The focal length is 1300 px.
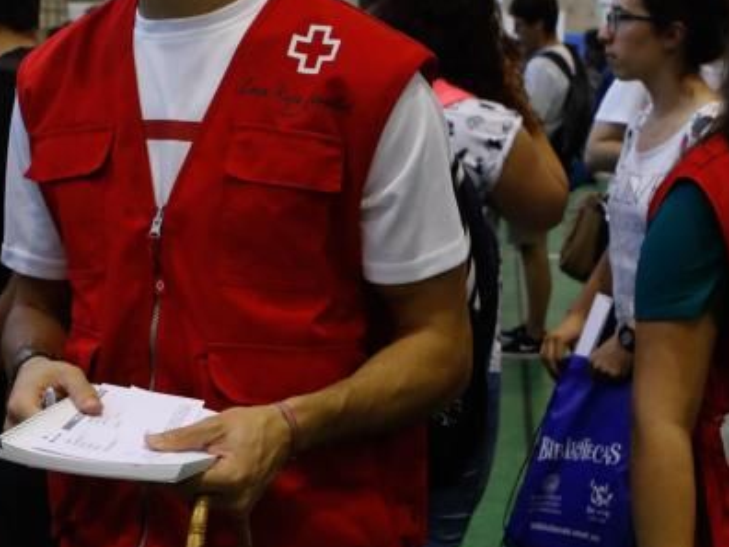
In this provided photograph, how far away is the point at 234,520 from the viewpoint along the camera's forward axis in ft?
4.47

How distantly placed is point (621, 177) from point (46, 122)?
170 cm

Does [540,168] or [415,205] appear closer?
[415,205]

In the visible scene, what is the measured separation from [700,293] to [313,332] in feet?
1.76

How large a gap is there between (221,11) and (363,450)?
52cm

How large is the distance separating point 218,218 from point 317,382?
0.69 feet

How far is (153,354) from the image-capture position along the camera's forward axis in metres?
1.45

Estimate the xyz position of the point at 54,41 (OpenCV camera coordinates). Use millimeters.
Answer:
(-385, -288, 1611)

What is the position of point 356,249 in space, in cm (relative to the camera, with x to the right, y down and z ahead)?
(-1, -3, 148)

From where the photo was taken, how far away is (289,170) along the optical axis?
4.58ft

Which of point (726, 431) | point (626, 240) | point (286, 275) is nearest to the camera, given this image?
point (286, 275)

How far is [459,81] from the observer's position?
9.81 ft

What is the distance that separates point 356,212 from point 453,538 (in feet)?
4.85

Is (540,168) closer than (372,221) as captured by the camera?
No

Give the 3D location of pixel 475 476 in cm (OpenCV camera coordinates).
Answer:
(23, 43, 273)

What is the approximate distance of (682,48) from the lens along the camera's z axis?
10.2ft

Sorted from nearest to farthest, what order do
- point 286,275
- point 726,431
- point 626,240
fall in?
point 286,275
point 726,431
point 626,240

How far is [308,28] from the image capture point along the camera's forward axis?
145 cm

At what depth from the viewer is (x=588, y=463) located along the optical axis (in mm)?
2441

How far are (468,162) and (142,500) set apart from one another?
1.39m

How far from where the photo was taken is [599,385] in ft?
8.16

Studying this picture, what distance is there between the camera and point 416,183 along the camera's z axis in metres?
1.46

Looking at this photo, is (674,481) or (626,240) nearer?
(674,481)
